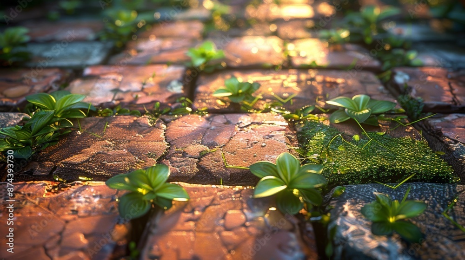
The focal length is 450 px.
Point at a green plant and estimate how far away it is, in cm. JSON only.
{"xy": [146, 191], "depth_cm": 33.7}
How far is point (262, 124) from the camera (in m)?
0.426
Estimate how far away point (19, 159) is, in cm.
38.2
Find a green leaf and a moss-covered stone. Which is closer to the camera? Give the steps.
Green leaf: at (308, 181), depth ≈ 33.1 cm
Moss-covered stone: at (371, 157), depth ≈ 37.7 cm
Comparison: 33.1 < 37.7
Answer: green leaf
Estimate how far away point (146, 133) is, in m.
0.417
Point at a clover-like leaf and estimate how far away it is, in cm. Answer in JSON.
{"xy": [269, 186], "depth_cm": 33.0}
